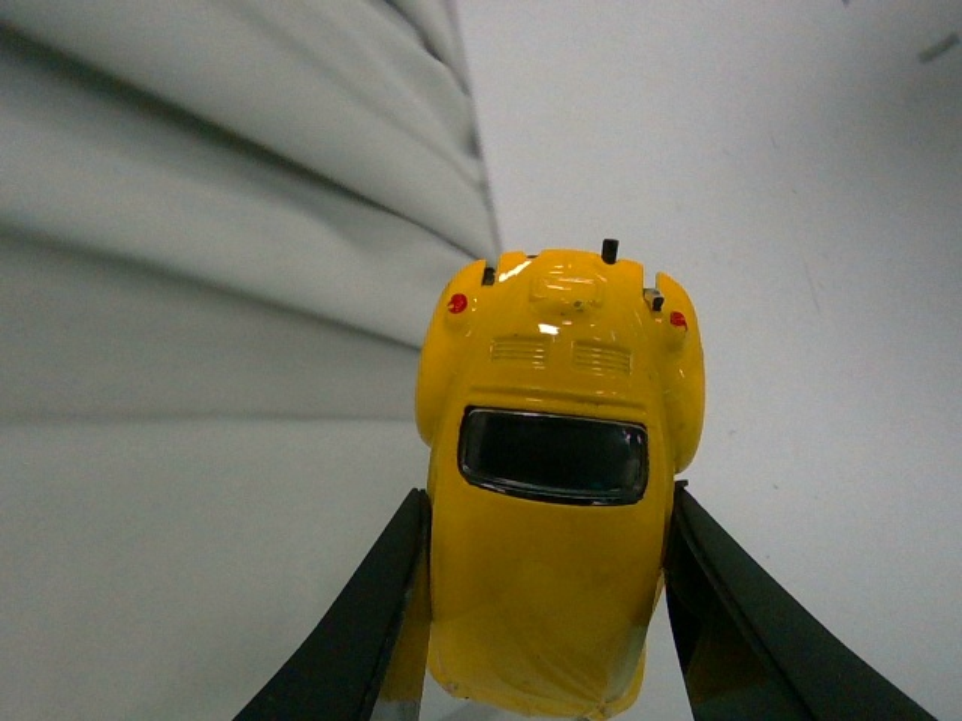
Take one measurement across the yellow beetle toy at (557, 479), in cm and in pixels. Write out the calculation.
Real span ≈ 3.5 cm
Endpoints: (429, 479), (672, 479)
Apparent span = 672 - 429 = 243 px
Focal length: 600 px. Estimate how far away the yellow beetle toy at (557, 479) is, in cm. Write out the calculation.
Distance from the camera = focal length * real span / apparent span = 600 * 3.5 / 243 = 8.6 cm
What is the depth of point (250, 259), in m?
0.202
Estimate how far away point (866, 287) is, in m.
0.275
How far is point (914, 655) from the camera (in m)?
0.252
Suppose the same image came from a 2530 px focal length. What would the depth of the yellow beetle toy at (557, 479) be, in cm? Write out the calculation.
Distance from the camera = focal length * real span / apparent span = 2530 * 3.5 / 243 = 36.4 cm
